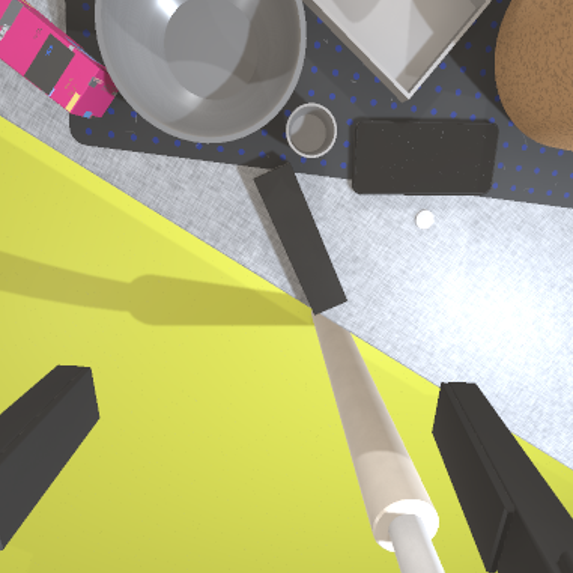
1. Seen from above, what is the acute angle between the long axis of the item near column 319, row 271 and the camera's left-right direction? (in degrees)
66°
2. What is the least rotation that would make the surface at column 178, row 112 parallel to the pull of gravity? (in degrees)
44°
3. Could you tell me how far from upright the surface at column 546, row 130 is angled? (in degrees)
5°
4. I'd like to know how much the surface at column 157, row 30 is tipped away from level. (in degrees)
33°
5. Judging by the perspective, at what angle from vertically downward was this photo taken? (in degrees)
17°
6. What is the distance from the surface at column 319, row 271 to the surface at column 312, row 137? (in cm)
13 cm
